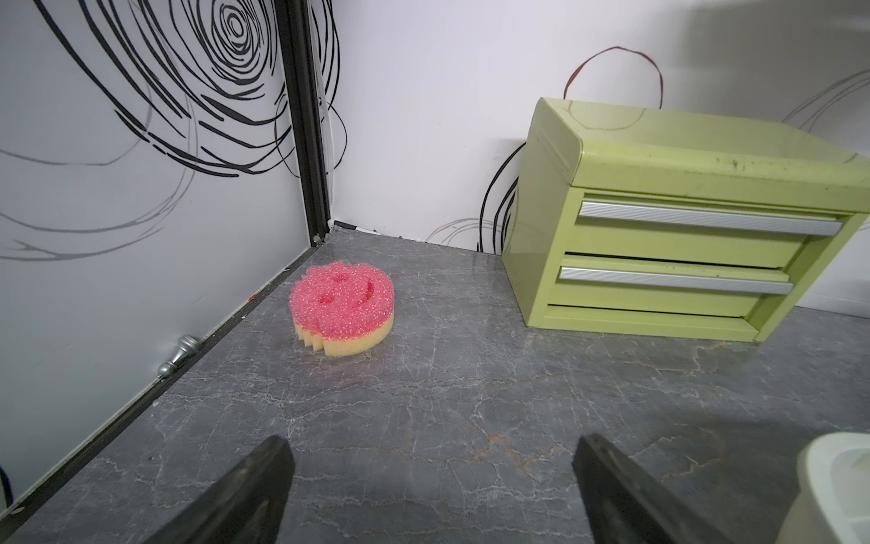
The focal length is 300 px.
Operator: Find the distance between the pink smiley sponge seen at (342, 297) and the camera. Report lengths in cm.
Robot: Close to 29.4 cm.
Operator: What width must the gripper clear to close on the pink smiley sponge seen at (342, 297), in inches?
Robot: 3.7 in, roughly.
